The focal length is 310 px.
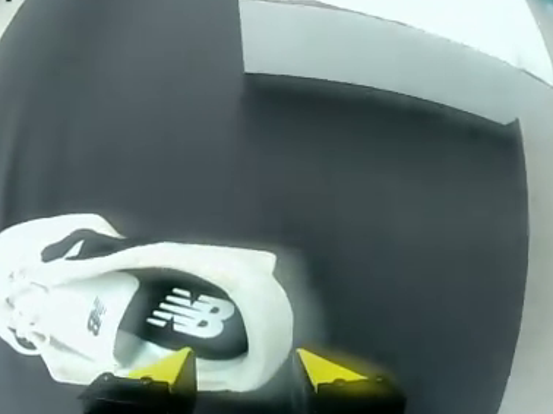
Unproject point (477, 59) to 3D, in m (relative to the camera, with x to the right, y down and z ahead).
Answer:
(0.160, -0.120, 0.185)

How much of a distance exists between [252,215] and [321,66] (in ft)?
0.463

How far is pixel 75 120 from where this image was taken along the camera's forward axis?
25.0 centimetres

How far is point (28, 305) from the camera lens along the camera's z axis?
147 millimetres

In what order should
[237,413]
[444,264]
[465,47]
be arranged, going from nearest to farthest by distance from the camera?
[465,47], [237,413], [444,264]

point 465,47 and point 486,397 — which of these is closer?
point 465,47

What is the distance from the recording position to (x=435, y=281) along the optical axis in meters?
0.244

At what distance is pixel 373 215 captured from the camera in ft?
0.817

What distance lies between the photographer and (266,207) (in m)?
0.246

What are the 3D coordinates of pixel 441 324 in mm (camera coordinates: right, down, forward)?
(153, 101, 239)

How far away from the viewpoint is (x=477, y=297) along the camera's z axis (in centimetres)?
24.4

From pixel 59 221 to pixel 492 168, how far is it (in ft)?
1.360

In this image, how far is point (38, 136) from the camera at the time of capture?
0.247 meters

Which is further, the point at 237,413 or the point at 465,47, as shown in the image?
the point at 237,413

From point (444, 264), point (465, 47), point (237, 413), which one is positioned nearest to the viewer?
point (465, 47)

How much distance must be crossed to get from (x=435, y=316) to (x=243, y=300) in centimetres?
19.5

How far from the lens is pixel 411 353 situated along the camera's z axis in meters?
0.234

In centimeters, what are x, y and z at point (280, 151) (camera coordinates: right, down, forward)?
(0.3, -4.6, 25.3)

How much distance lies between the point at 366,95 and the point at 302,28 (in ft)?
0.317

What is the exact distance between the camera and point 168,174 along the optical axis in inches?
9.67

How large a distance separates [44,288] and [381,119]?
0.972 ft

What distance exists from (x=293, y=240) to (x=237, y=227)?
45 mm
